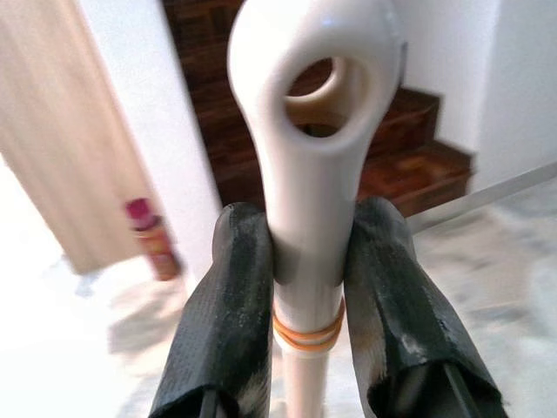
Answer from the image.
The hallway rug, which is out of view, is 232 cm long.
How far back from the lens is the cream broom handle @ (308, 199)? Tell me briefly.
The distance from the camera to the cream broom handle @ (308, 199) is 72 mm.

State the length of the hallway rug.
The hallway rug is 232 cm long.

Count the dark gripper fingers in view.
Two fingers

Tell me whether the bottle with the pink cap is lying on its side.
No, the bottle is standing upright.

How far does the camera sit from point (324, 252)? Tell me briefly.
In camera coordinates, point (324, 252) has a depth of 82 mm.

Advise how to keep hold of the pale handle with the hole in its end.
Grip its smooth shaft firmly from both sides, just below the wider end, so that it doesn't slip or twist.

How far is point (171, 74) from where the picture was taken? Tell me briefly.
In this image, the depth of point (171, 74) is roughly 720 mm.

